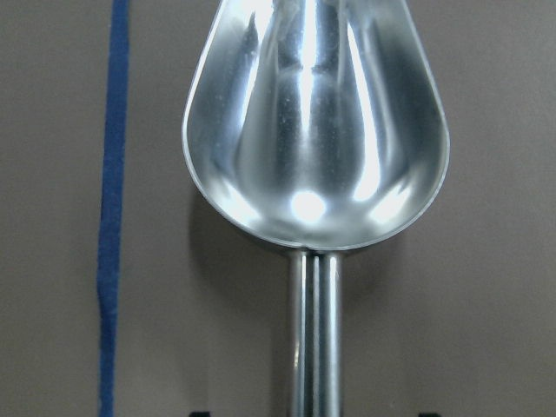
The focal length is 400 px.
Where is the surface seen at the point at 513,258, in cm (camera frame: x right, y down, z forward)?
(10.9, 2.4, 18.6)

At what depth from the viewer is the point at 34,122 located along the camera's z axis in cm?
19.0

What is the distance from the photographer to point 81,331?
174 millimetres

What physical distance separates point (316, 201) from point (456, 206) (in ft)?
0.230

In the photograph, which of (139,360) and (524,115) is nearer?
(139,360)

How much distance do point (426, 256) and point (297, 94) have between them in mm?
96

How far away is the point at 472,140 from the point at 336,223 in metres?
0.086

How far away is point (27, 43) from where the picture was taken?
0.644ft

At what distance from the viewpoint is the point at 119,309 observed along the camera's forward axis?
17.6cm

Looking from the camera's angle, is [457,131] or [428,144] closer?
[428,144]

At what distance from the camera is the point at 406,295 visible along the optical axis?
0.181 m

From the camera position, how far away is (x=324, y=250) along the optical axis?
13.8 cm

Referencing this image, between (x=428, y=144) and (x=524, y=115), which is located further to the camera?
(x=524, y=115)

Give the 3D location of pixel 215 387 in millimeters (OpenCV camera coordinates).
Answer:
(-27, 77, 172)

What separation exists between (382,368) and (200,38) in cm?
17.8

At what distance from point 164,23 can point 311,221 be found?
0.125 meters

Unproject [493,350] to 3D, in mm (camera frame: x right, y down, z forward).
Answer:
(95, 64, 179)

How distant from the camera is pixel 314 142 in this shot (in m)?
0.178

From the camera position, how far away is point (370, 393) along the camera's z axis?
17.3 centimetres

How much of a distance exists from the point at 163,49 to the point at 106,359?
14.7 cm

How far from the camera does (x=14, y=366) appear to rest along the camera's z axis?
0.171 metres
